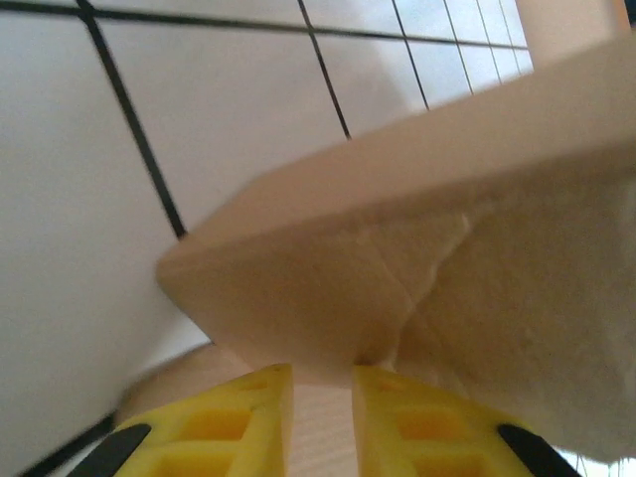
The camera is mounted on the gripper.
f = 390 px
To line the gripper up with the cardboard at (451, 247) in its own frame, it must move 4 centimeters up.
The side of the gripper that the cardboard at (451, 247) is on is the right.
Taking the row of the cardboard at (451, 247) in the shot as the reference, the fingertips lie below it.
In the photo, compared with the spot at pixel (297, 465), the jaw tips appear higher.
